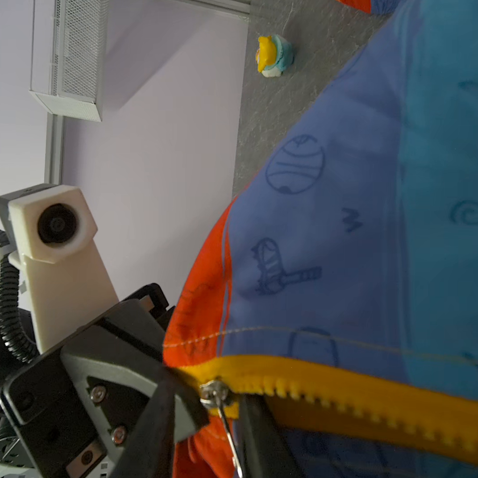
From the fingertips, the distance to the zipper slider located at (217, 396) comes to 0.5 inches.
